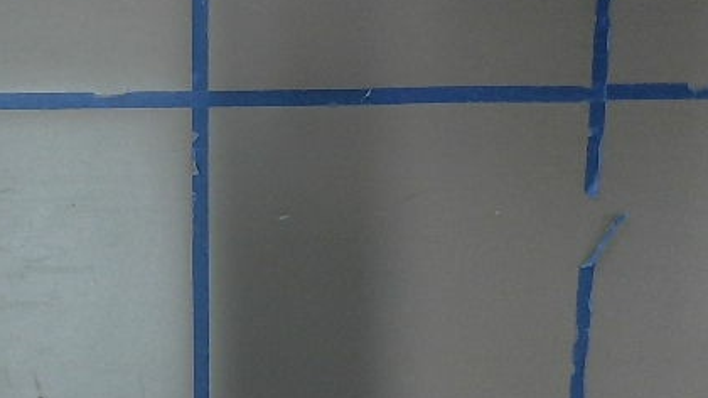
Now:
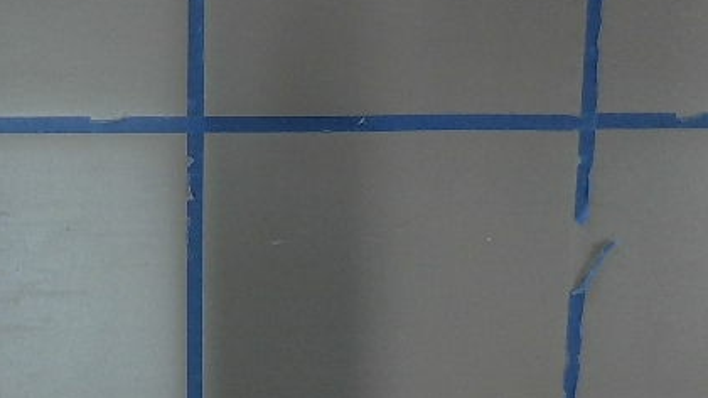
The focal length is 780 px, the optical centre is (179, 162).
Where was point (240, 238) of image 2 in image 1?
[245, 213]
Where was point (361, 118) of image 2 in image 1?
[367, 91]
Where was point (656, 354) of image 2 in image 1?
[667, 328]
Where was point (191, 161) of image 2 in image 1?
[195, 135]
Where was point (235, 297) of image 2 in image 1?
[241, 272]
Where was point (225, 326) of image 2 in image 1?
[231, 301]
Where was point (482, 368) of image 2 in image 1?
[491, 342]
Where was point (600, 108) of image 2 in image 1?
[611, 80]
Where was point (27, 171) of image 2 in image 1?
[32, 147]
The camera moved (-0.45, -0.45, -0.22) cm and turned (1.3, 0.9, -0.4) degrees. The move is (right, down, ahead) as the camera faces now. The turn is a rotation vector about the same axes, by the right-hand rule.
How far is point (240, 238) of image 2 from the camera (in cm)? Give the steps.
Match in image 1: (245, 213)
Lens distortion: small
Without the rotation = (245, 213) rotated by (-1.3, -0.9, 0.4) degrees = (232, 231)
Parallax in x = 232 − 240 = -8 px, too small to triangulate
Depth by eye ≈ 48.8 cm
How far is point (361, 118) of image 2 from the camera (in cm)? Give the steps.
Match in image 1: (367, 91)
Lens distortion: small
Without the rotation = (367, 91) rotated by (-1.3, -0.9, 0.4) degrees = (354, 110)
Parallax in y = 110 − 118 = -8 px, too small to triangulate
Depth by eye ≈ 48.0 cm
